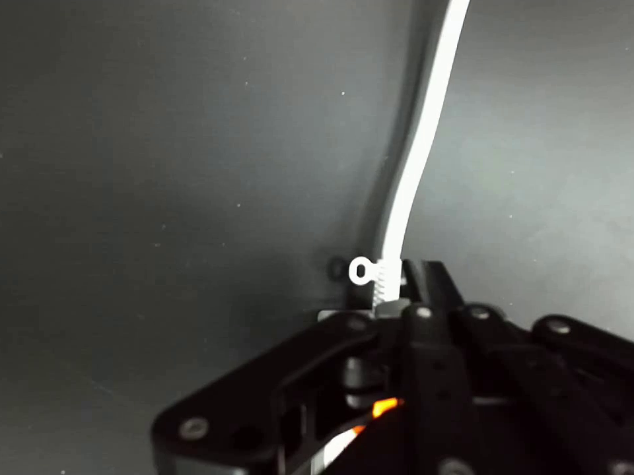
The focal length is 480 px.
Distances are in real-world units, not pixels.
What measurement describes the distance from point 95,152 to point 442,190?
0.17 meters

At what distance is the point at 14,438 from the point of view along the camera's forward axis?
0.773 ft

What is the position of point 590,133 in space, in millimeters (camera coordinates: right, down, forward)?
(148, -56, 256)

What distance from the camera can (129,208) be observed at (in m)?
0.23

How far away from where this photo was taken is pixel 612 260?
10.54 inches

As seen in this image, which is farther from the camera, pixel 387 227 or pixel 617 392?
pixel 387 227

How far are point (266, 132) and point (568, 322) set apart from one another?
0.16m

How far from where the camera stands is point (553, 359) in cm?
9.8

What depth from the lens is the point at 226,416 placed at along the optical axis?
8.9cm

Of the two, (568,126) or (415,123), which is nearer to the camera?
(415,123)

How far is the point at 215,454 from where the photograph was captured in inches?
3.27

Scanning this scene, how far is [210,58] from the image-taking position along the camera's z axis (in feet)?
0.74

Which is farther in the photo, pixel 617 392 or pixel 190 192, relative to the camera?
pixel 190 192

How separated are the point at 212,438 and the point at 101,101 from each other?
0.611 feet

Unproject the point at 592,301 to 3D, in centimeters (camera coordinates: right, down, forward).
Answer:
(15.7, 3.6, 26.9)

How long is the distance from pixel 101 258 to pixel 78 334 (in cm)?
3.8

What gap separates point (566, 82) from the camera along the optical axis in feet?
0.82

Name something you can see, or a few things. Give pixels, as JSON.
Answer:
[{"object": "white cable", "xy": [417, 159]}]
